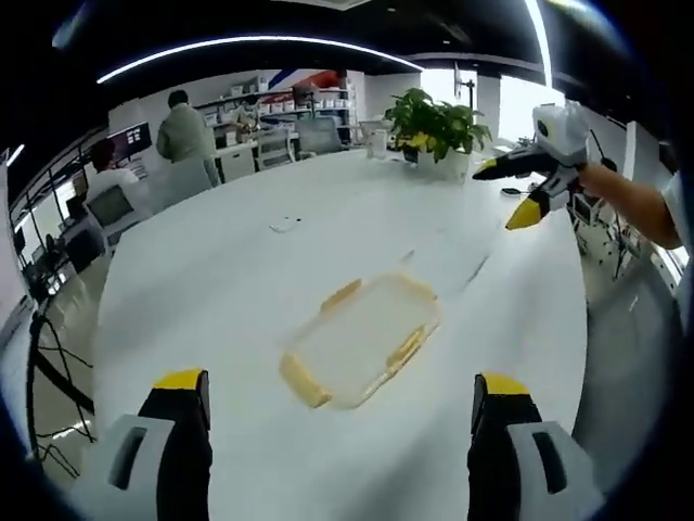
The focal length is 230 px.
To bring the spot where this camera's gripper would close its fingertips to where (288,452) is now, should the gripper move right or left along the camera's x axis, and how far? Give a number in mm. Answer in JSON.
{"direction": "left", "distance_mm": 44}

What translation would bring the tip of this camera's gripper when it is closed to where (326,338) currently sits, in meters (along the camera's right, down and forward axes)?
(-0.016, 0.026, 0.120)

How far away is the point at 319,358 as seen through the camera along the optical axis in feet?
0.734

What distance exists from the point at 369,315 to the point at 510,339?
0.182m

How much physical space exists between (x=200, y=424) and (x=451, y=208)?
588 mm

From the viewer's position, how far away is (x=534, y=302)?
9.99 inches

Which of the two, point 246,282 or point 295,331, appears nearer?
point 295,331

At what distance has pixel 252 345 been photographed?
0.238m

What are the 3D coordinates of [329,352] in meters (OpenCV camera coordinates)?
(-0.015, 0.087, 0.230)

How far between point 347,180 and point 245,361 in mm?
630

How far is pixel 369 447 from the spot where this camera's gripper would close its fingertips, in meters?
0.105

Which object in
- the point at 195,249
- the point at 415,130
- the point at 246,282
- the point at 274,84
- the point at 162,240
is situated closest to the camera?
the point at 246,282

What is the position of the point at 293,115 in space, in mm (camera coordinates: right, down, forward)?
(-1152, -3490, 4308)

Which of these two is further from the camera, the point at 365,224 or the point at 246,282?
the point at 365,224

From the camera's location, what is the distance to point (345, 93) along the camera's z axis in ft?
15.958

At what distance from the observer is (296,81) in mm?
4243

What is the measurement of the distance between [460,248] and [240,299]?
37.1 cm

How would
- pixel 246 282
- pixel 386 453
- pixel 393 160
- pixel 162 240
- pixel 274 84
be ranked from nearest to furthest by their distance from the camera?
1. pixel 386 453
2. pixel 246 282
3. pixel 162 240
4. pixel 393 160
5. pixel 274 84

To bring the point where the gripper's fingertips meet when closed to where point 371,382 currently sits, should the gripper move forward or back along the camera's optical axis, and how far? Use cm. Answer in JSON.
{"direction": "forward", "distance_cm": 7.5}

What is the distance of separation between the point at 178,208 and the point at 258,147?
7.914 feet

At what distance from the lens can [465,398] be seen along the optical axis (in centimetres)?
17.2

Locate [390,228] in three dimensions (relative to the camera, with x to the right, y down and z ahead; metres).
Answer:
(0.091, -0.078, 0.435)

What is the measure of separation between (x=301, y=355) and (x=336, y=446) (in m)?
0.103

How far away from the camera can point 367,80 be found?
16.660 ft

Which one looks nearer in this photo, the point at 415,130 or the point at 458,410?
the point at 458,410

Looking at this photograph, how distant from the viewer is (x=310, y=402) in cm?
18.6

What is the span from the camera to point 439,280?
0.310 metres
